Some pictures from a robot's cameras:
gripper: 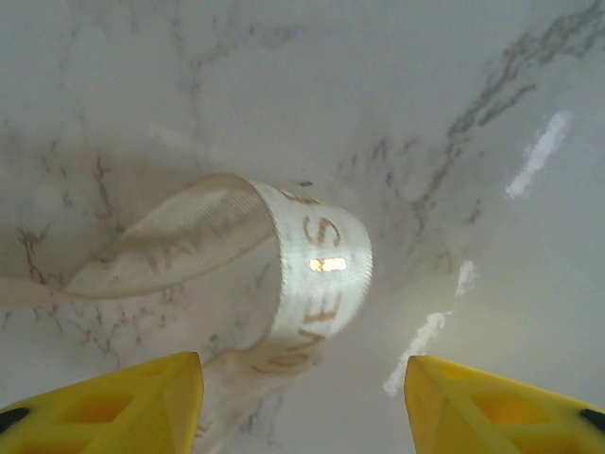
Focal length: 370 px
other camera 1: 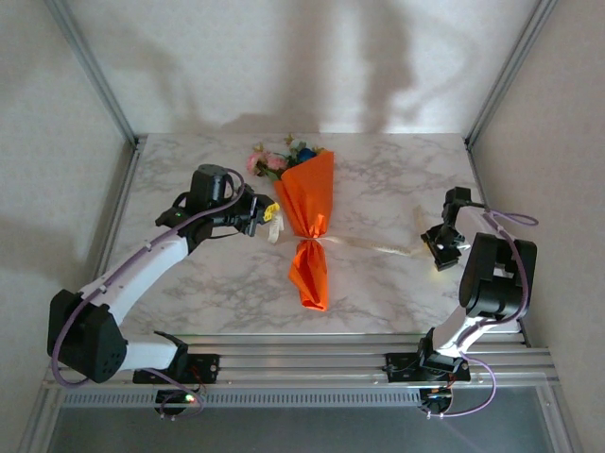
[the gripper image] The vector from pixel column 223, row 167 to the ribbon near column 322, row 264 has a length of 3.6 cm.
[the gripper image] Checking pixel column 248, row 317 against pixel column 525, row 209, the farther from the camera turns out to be pixel column 248, row 317.
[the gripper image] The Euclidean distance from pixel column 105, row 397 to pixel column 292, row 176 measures 6.1 cm.
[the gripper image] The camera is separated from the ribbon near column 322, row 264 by 7.6 cm.
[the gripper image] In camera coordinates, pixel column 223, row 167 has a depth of 9.2 cm.
